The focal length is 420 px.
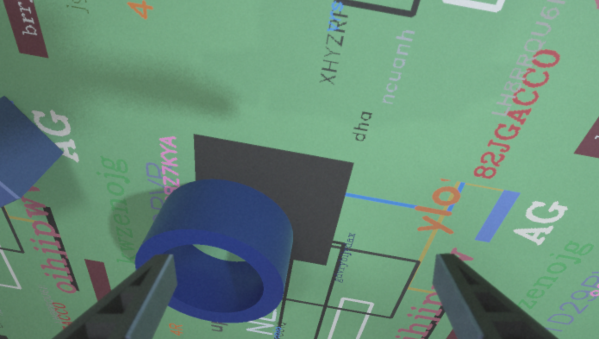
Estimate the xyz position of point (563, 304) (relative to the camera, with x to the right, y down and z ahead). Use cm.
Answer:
(21.4, 10.9, 33.4)

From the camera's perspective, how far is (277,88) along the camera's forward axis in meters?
0.245

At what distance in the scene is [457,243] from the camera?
306mm

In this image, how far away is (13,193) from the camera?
10.13 inches

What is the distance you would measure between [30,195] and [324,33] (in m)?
0.265

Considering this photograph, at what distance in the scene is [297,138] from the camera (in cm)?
26.5

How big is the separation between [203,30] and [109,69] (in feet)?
0.220

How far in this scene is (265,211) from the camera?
0.290 meters

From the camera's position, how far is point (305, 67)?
0.768ft

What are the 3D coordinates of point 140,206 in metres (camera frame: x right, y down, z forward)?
(-0.122, 0.028, 0.323)

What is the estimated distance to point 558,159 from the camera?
0.821 feet

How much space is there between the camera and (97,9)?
22.9cm

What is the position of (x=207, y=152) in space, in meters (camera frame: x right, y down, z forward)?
(-0.062, -0.011, 0.281)

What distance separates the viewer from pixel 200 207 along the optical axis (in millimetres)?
274

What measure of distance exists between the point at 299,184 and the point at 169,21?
0.130 m
